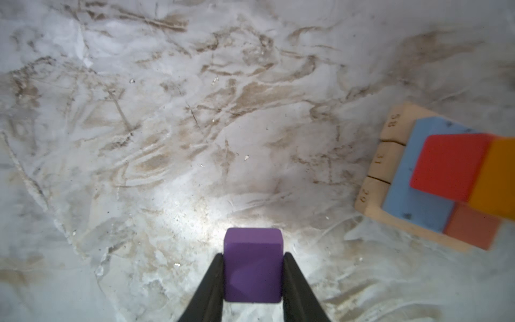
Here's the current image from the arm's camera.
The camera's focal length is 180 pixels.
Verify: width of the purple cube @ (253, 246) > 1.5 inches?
No
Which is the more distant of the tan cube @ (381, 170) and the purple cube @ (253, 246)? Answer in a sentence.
The tan cube is the farther one.
